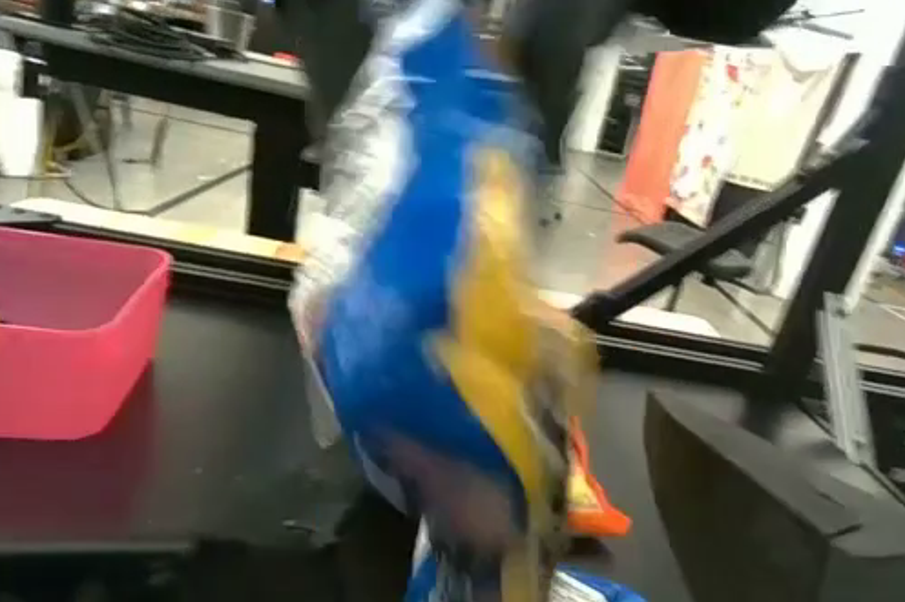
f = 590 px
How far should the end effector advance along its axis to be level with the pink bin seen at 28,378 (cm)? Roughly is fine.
15 centimetres along the approach axis.

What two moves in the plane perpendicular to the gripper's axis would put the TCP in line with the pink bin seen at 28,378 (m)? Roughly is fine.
Move the gripper 0.23 metres to the left and 0.07 metres down.

